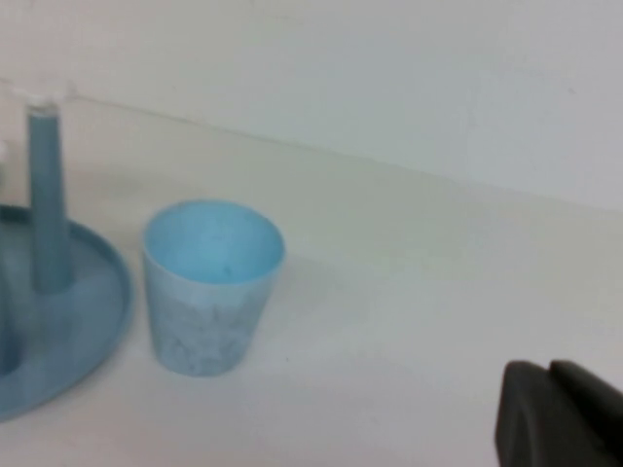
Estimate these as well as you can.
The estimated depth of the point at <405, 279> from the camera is 19 inches.
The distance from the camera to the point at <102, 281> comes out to 16 inches.
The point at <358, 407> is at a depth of 14 inches.
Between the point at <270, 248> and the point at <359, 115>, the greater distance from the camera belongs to the point at <359, 115>.
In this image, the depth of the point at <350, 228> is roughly 21 inches.
